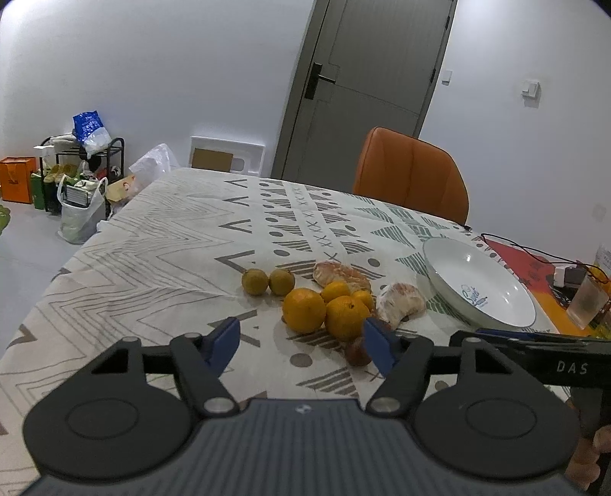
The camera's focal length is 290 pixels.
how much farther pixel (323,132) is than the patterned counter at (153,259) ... 136.8 cm.
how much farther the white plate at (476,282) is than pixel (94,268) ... 17.0 cm.
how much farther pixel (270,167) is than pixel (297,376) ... 151.0 cm.
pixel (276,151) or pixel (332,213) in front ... Pixel (332,213).
